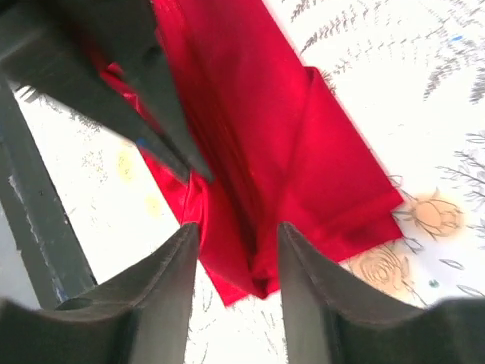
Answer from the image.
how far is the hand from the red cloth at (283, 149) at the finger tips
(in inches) It's 3.2 inches.
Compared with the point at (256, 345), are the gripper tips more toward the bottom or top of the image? The gripper tips are closer to the top edge than the point at (256, 345).
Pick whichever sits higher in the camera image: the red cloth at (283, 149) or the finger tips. In the camera image, the red cloth at (283, 149) appears higher than the finger tips.
